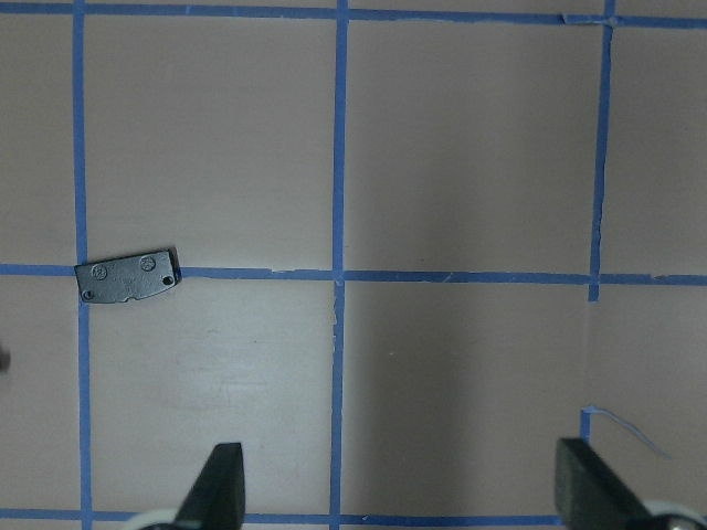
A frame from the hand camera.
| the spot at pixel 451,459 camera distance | 20.3 inches |
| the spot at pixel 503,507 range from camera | 20.7 inches |
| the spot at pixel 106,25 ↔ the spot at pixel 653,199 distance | 20.3 inches |
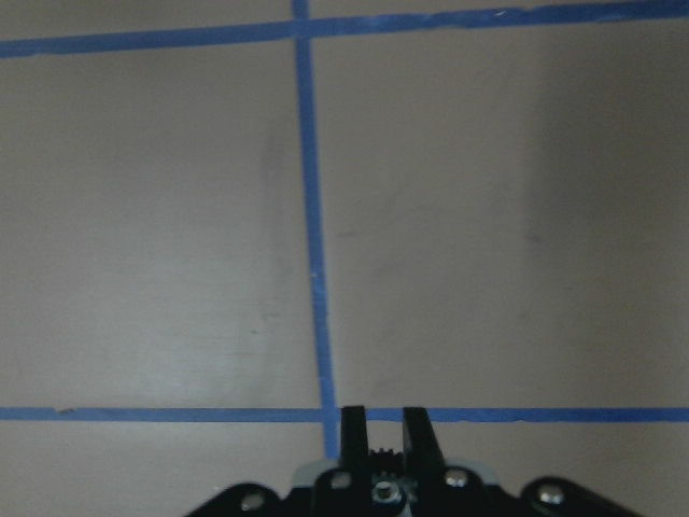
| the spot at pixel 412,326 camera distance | 12.4 inches |
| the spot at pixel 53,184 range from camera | 12.4 inches |
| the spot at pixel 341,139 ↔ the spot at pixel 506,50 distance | 4.1 inches |
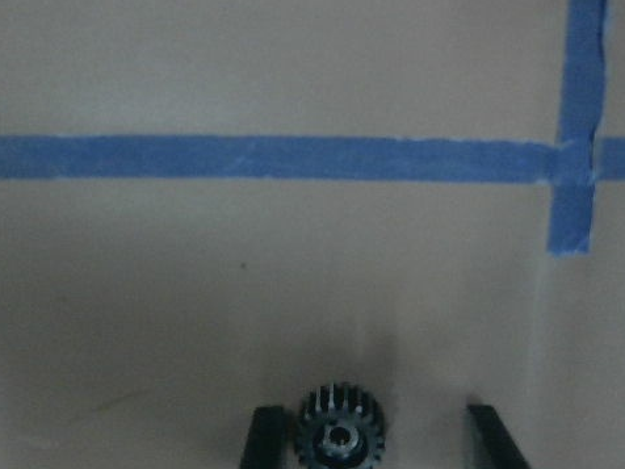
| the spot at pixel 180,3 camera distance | 5.3 inches |
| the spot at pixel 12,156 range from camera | 5.8 inches |
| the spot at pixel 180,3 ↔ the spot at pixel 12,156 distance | 2.1 inches |
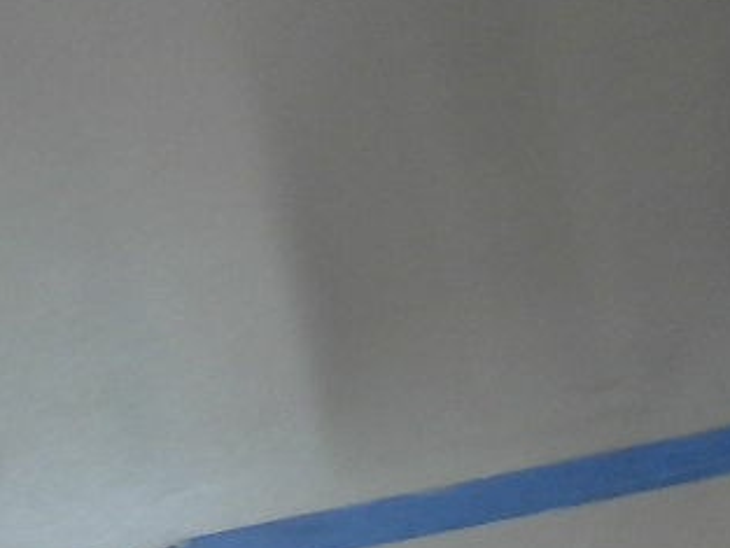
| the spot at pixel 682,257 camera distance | 8.7 inches |
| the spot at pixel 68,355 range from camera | 8.8 inches |
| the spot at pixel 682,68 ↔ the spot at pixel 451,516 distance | 3.9 inches |
